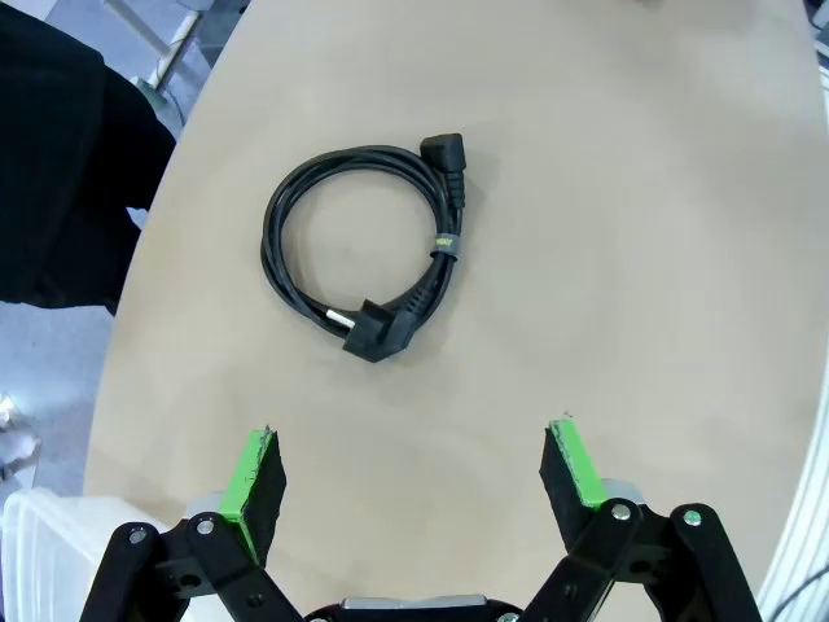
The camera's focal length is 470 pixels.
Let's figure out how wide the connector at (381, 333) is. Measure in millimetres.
Measured across, the connector at (381, 333) comes to 39 millimetres.
